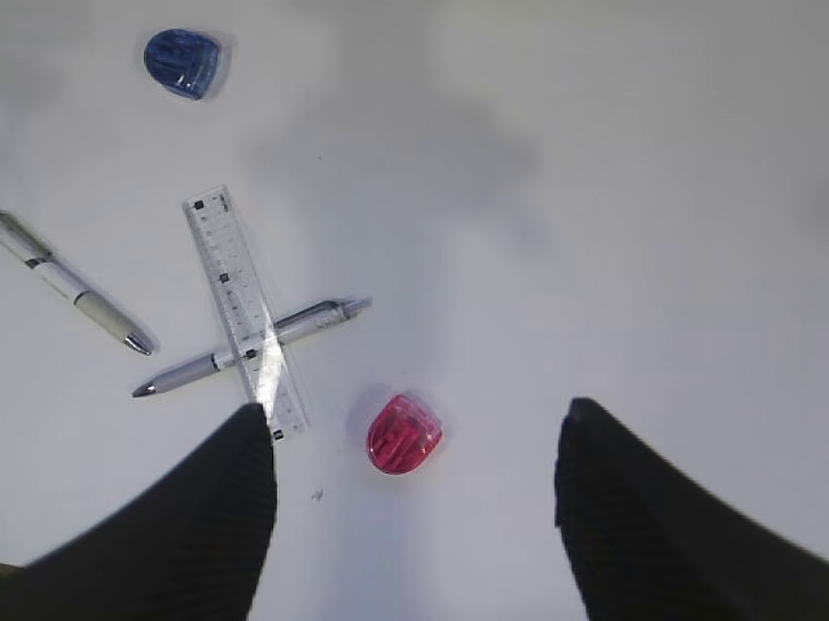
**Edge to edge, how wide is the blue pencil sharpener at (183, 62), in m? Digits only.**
0.043

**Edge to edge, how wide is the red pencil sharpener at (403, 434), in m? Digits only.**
0.046

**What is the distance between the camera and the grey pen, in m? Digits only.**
0.379

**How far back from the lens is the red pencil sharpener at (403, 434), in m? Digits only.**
0.365

